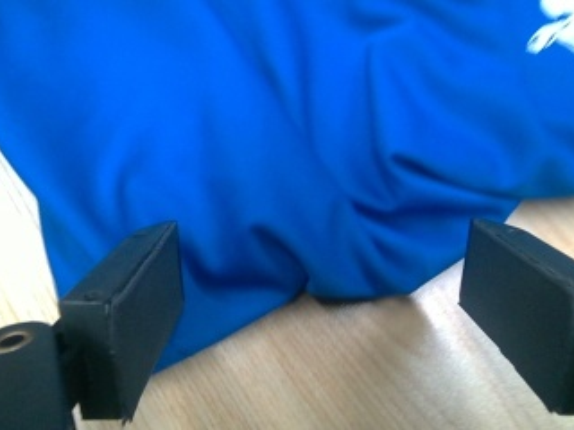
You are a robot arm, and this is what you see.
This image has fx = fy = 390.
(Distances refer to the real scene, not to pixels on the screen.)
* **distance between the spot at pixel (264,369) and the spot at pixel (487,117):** 10.6 centimetres
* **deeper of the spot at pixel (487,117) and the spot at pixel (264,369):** the spot at pixel (487,117)
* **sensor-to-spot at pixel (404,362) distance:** 10.9 centimetres
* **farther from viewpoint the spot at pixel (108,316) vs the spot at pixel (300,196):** the spot at pixel (300,196)
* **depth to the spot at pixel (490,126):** 12.8 centimetres
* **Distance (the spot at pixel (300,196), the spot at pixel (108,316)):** 5.8 centimetres
